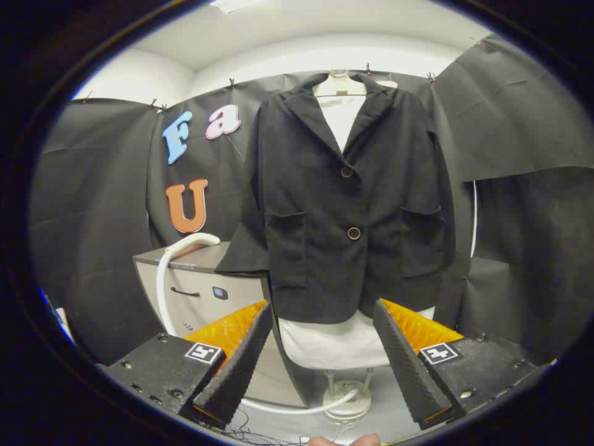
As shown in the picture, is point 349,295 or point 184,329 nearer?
point 349,295

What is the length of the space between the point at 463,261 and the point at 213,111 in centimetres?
160.8

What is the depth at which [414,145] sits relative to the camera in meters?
0.33

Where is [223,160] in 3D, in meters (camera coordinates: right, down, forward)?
(-0.377, -0.352, 0.898)

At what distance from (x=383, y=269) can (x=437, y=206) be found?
0.17 m

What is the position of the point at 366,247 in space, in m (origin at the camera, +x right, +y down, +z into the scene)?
(0.122, 0.050, 0.336)

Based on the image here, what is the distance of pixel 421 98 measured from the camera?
734 millimetres

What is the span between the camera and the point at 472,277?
66.2 cm

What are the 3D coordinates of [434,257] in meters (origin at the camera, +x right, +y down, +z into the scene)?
(0.255, 0.075, 0.303)

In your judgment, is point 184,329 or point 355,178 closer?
point 355,178

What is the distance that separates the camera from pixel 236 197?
908 mm

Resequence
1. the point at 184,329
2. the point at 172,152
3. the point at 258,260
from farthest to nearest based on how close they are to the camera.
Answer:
the point at 172,152 → the point at 184,329 → the point at 258,260

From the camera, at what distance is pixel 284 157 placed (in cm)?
38.2

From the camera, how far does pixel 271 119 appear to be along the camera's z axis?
0.40 m

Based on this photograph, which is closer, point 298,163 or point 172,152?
point 298,163

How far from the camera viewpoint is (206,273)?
1.416ft

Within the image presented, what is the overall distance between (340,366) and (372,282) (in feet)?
0.95

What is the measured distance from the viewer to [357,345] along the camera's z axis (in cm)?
35.7

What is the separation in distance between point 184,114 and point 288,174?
1.04m

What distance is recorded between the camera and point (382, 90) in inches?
13.69

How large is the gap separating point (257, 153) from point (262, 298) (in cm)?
37.4

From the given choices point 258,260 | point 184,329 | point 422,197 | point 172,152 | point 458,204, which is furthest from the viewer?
point 172,152

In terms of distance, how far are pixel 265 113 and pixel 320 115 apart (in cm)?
15.4
